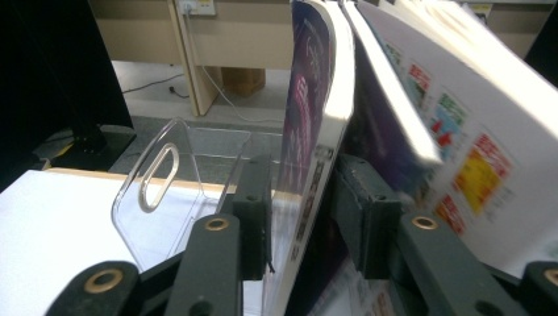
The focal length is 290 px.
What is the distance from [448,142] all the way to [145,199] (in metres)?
0.243

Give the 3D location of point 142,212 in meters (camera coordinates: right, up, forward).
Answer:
(-0.125, -0.050, 0.262)

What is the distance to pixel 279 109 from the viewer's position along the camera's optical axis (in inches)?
72.10

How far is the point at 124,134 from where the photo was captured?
157.8 cm

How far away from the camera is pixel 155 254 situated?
294mm

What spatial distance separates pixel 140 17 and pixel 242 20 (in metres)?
0.530

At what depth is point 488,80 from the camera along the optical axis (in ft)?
0.357

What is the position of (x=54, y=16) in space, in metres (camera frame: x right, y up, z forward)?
(-0.873, 0.553, 1.106)

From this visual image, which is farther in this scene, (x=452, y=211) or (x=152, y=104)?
(x=152, y=104)

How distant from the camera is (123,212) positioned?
23.5 cm

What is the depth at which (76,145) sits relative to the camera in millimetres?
1479

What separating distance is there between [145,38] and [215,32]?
39.3 centimetres

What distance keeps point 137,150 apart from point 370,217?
164.6 centimetres

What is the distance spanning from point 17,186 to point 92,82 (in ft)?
3.498

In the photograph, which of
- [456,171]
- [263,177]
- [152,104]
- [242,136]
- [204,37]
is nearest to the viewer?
[263,177]

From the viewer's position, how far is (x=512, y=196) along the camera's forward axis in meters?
0.099

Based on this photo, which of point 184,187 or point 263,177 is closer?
point 263,177

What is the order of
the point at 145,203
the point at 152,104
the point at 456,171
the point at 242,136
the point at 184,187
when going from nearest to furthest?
1. the point at 456,171
2. the point at 145,203
3. the point at 242,136
4. the point at 184,187
5. the point at 152,104

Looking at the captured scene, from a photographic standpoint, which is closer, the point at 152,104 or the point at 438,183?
the point at 438,183

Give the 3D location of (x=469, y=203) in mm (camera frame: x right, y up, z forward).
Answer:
(81, -19, 122)

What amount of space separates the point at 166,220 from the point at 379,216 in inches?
11.11

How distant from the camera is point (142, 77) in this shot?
2.170 metres

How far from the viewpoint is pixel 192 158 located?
1.184ft
